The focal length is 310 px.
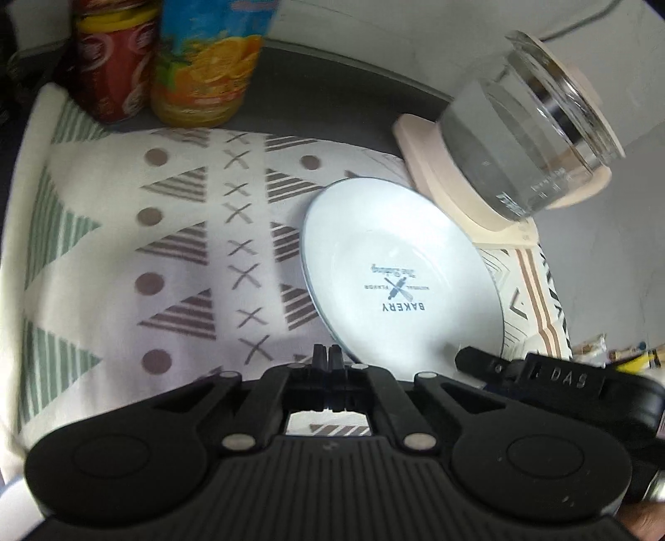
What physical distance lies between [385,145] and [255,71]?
0.492ft

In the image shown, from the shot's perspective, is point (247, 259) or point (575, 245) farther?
point (575, 245)

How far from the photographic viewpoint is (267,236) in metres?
0.203

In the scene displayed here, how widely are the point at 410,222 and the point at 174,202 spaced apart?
0.181 metres

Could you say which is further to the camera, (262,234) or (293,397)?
(262,234)

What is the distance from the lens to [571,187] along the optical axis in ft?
0.708

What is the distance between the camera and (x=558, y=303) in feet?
1.224

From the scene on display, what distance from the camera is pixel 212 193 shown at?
195mm

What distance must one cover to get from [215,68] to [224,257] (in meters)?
0.126

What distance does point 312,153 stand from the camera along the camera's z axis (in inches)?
9.58

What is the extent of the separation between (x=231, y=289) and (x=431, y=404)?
0.138 m

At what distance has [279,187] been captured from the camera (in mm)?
220

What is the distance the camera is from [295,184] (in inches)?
8.93

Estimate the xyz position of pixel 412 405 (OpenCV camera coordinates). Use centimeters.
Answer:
(2.2, 3.4, 7.6)

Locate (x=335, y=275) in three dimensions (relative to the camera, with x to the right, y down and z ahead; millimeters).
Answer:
(4, -2, 210)

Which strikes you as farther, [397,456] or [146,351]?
[146,351]

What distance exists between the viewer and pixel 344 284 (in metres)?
0.210

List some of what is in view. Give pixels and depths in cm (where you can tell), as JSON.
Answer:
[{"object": "red jar", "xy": [110, 67], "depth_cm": 13.2}, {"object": "small plate", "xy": [399, 275], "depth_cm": 23.1}, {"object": "glass kettle", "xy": [528, 150]}, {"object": "patterned cloth", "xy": [187, 258], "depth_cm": 17.5}, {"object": "orange drink bottle", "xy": [204, 71], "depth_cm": 15.5}]
